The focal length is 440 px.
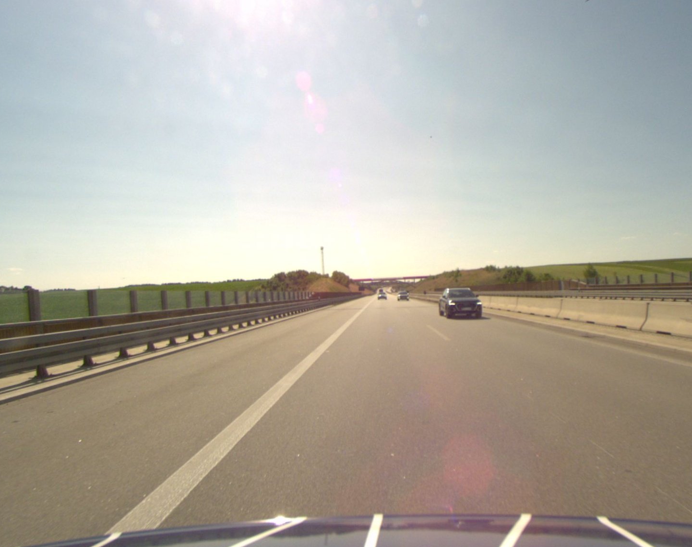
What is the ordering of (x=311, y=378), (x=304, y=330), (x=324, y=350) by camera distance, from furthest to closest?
(x=304, y=330), (x=324, y=350), (x=311, y=378)

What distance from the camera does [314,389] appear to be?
7547 millimetres

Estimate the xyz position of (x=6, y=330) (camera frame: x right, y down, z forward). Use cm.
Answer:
(-679, 119, 936)

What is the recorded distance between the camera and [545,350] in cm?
1147

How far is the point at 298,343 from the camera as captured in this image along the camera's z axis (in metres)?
14.4

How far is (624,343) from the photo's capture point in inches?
447

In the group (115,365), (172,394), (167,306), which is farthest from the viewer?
(167,306)

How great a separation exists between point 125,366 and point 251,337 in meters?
6.96

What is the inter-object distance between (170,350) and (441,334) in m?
9.46

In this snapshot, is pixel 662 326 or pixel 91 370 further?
pixel 662 326

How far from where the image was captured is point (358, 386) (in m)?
7.71

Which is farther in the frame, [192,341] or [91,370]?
[192,341]

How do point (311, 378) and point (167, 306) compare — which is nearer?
point (311, 378)

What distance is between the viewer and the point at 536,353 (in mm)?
10872

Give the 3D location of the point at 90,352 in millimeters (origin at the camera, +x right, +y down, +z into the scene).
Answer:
(-5487, 1749, 9875)

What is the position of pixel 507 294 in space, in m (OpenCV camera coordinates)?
(27.29, 3.55, 71.34)

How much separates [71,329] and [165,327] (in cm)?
256

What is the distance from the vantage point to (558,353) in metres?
10.7

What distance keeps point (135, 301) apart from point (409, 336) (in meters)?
9.36

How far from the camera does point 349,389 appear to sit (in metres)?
7.40

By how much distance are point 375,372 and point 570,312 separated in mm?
11544

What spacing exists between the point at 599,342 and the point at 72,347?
46.5ft

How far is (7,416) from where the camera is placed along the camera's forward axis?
6.77 m
